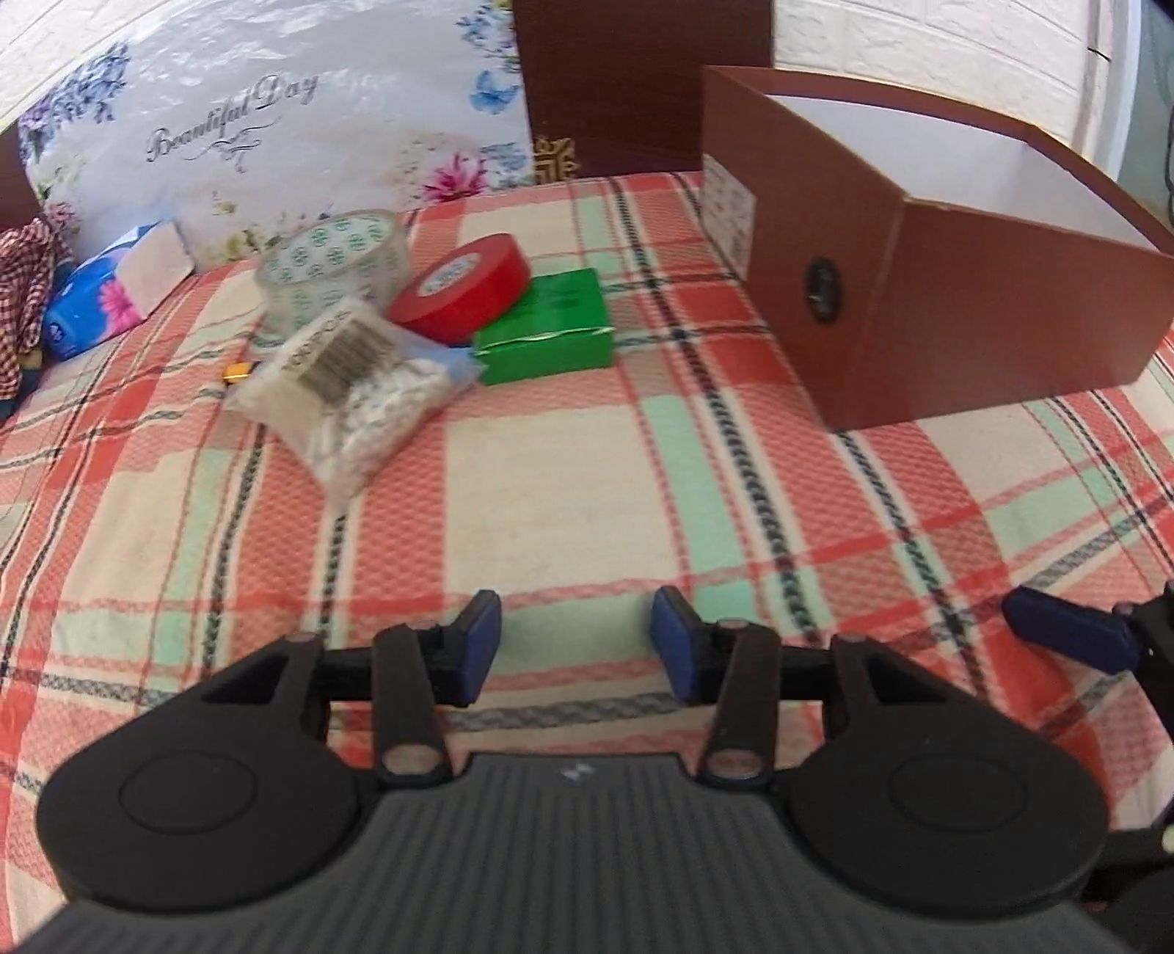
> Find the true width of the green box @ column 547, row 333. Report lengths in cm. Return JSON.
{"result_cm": 6.0}
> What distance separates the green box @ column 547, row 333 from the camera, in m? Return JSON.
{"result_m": 0.222}
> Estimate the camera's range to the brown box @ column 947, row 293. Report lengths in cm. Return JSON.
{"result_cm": 14.5}
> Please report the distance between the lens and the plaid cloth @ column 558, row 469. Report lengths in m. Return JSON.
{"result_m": 0.197}
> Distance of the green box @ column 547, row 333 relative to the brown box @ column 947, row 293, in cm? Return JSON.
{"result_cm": 15.7}
